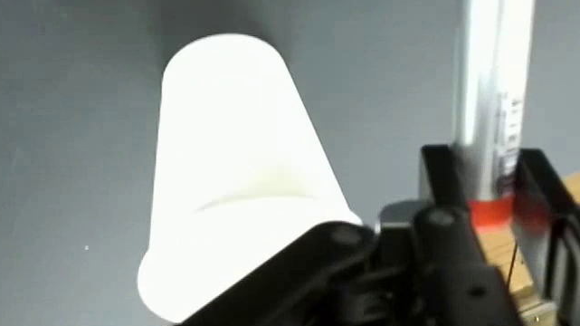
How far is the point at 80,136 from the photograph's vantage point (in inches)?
13.63

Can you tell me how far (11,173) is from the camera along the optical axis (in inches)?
14.12

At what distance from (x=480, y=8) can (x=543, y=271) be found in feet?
0.186

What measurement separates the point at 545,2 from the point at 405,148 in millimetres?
121

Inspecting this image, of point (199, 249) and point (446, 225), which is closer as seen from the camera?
point (446, 225)

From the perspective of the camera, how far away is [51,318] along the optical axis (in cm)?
47.4

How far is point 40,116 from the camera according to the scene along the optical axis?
331 millimetres

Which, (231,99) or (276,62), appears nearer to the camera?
(231,99)

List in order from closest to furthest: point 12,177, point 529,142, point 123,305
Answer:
point 12,177 → point 529,142 → point 123,305

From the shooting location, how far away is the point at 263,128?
258mm

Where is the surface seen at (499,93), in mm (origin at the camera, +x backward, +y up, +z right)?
(-141, 15, 46)

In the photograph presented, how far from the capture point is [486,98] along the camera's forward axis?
0.142m

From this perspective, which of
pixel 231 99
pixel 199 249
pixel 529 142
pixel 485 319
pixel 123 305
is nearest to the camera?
pixel 485 319

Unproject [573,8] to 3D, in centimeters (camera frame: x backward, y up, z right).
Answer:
(-33.2, 8.1, 15.0)

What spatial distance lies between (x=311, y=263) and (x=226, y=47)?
0.202 m

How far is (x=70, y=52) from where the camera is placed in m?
0.303

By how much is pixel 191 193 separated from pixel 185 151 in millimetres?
21

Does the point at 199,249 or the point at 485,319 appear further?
the point at 199,249

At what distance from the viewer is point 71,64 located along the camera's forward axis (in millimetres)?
309

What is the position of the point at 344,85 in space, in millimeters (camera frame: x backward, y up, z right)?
(-348, 41, 29)

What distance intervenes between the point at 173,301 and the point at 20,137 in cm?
13.6

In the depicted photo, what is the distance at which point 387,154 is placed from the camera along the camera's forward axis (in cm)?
40.2

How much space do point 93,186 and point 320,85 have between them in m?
0.136
